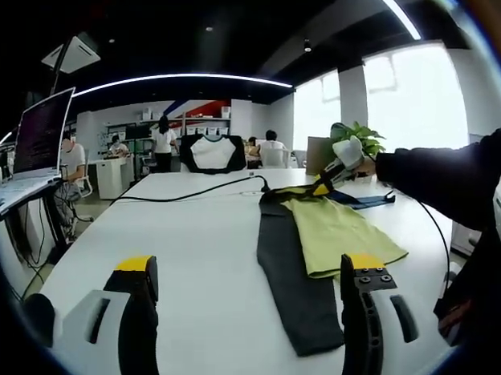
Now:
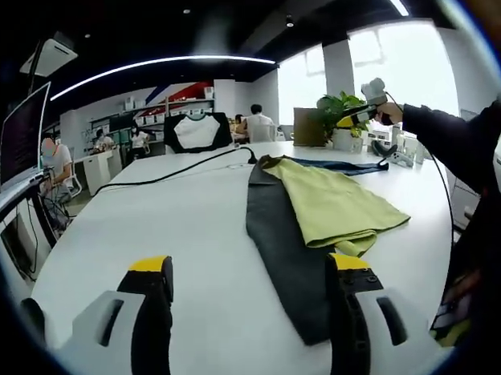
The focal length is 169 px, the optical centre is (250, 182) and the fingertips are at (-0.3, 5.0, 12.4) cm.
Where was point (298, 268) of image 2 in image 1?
[299, 295]
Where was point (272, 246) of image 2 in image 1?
[279, 275]
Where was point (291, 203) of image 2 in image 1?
[299, 235]
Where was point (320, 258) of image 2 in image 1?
[318, 288]
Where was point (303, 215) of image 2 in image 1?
[309, 247]
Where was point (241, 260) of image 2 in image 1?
[250, 285]
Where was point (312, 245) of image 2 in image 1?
[313, 276]
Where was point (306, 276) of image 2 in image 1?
[305, 303]
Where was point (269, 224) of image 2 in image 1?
[277, 254]
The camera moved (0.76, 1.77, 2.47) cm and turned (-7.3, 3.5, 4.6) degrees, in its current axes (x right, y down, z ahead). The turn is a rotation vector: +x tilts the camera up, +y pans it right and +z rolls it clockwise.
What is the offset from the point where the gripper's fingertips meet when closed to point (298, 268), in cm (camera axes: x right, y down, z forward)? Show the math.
In image 1: (299, 295)
Lens distortion: too large to triangulate
Depth by eye ≈ 14.6 cm
Right of the camera ≈ 4.8 cm
Down from the camera ≈ 8.4 cm
From the fingertips = (right, down, depth) - fingertips = (4.8, 8.4, 14.6) - (-0.3, 5.0, 12.4) = (5.1, 3.4, 2.2) cm
Between the fingers? no
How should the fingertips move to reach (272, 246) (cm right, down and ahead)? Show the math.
In image 1: (279, 275)
Lens distortion: too large to triangulate
Depth by eye ≈ 18.0 cm
Right of the camera ≈ 2.5 cm
Down from the camera ≈ 7.2 cm
From the fingertips = (right, down, depth) - fingertips = (2.5, 7.2, 18.0) - (-0.3, 5.0, 12.4) = (2.8, 2.2, 5.6) cm
Between the fingers? no
